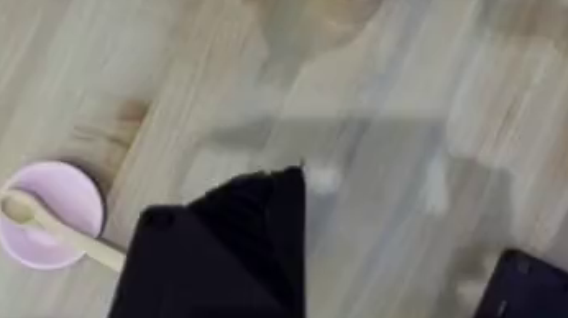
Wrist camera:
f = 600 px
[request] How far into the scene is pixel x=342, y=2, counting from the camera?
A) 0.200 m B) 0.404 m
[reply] B
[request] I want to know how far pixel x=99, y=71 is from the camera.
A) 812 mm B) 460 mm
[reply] B
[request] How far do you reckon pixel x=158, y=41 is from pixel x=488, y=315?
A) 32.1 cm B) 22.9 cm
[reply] A
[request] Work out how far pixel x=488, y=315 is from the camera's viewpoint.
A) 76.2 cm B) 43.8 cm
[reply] B
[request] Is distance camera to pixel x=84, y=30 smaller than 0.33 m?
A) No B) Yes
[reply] A
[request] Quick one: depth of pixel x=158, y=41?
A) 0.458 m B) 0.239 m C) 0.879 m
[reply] A
